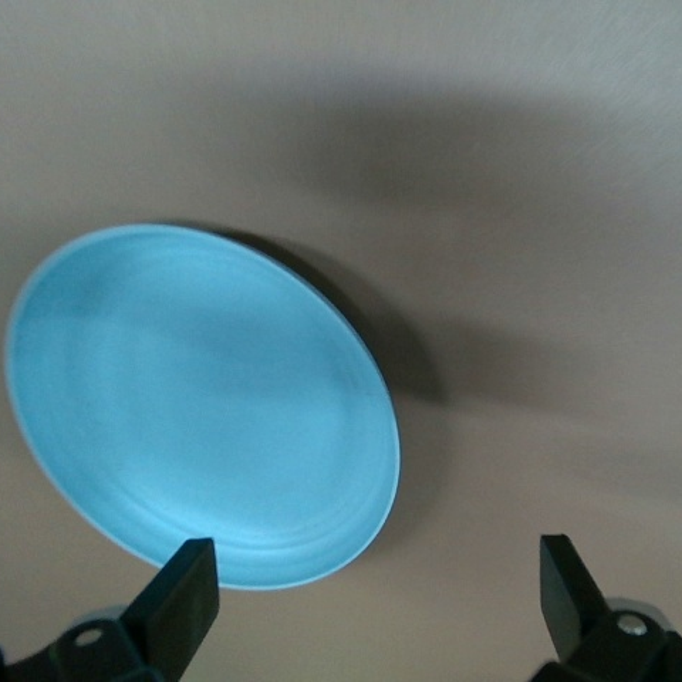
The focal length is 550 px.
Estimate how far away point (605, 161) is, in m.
0.210
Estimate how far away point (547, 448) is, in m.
0.264
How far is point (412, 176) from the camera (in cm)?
22.7
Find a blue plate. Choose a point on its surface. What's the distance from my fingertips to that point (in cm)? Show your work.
Where the fingertips would meet: pixel (380, 543), depth ≈ 16.4 cm
Blue plate: pixel (196, 398), depth ≈ 28.6 cm
Forward = object depth − fingertip depth = 28.6 − 16.4 = 12.2 cm
Right of the fingertips ≈ -10.4 cm
Down from the fingertips ≈ -3.1 cm
Total distance = √(forward² + right² + down²) = √(12.2² + (-10.4)² + (-3.1)²) = 16.3 cm
